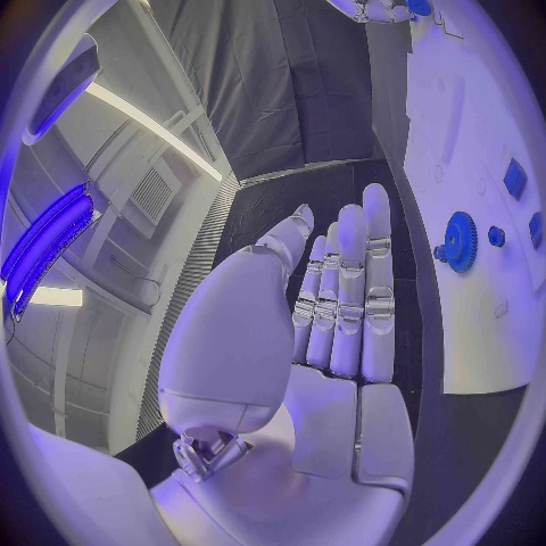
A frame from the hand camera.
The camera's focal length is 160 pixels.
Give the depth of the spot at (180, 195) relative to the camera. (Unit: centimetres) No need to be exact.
Approx. 162 centimetres.
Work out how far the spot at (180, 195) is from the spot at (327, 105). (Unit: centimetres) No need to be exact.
Approx. 176 centimetres.
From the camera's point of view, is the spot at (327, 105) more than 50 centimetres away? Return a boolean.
True
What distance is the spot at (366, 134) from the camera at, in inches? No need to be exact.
Approx. 35 inches.
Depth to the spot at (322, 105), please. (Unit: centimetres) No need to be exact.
Approx. 83 centimetres.
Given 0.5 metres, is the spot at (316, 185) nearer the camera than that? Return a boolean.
False
